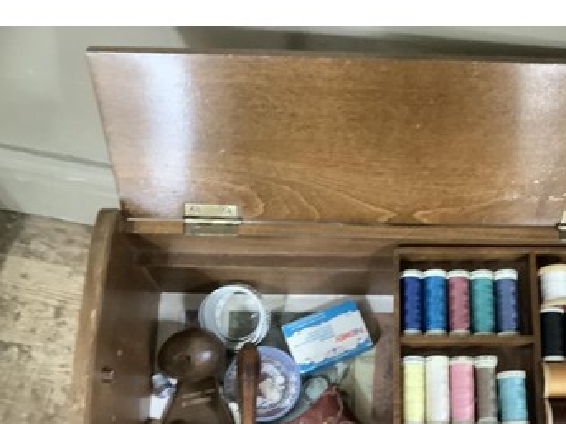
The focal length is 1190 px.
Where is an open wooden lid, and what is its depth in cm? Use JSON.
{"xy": [396, 134], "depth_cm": 81.1}
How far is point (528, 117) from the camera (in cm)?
80.1
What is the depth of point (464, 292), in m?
0.87
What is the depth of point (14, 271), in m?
1.04
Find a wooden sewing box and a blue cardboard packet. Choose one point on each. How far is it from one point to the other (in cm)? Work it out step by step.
Wooden sewing box: at (353, 236), depth ≈ 85.9 cm
Blue cardboard packet: at (327, 337), depth ≈ 97.3 cm
Gap in the image plane ≈ 7.7 cm
Depth gap = 97.3 - 85.9 = 11.4 cm
Straight-line distance = sqrt(gap in the image plane^2 + depth gap^2) = sqrt(7.7^2 + 11.4^2) = 13.8 cm
